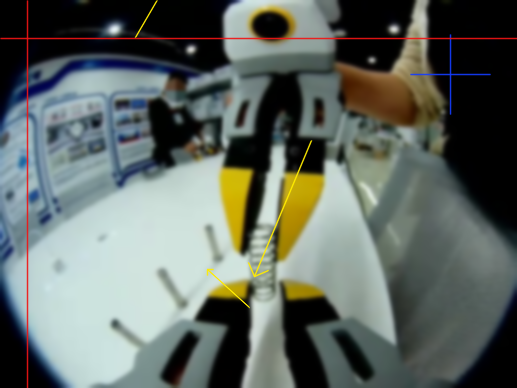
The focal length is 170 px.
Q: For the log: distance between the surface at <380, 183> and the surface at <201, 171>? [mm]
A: 2882mm
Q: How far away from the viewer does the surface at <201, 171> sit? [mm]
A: 875mm
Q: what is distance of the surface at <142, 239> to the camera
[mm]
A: 304mm
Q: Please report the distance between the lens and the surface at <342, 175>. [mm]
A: 578mm
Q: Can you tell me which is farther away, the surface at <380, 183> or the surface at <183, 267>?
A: the surface at <380, 183>
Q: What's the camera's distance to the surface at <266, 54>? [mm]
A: 88mm
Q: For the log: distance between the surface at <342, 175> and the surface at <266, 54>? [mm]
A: 576mm
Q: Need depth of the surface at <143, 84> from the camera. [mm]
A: 1685mm
